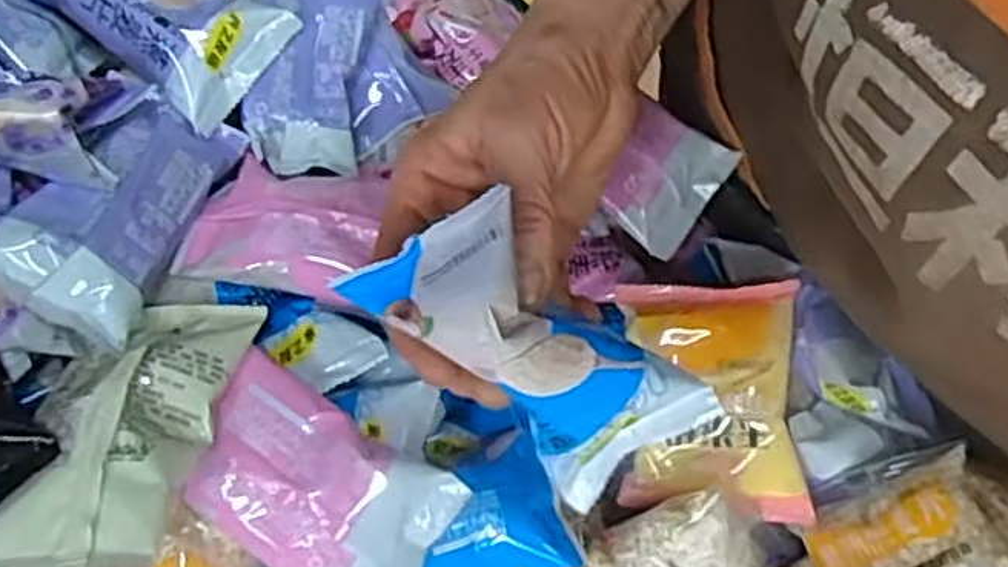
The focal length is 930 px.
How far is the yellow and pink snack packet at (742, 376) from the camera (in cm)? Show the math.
Opposite edges: (790, 280), (790, 527)
True size ≈ 10.8 cm
Size in the image = 527 - 280 = 247 px
Distance = focal length · true size / size in the image = 930 · 10.8 / 247 = 40.7 cm
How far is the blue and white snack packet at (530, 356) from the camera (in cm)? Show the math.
Opposite edges: (333, 286), (723, 414)
True size ≈ 12.8 cm
Size in the image = √((723 - 333)² + (414 - 286)²) = 410 px
Distance = focal length · true size / size in the image = 930 · 12.8 / 410 = 29.0 cm
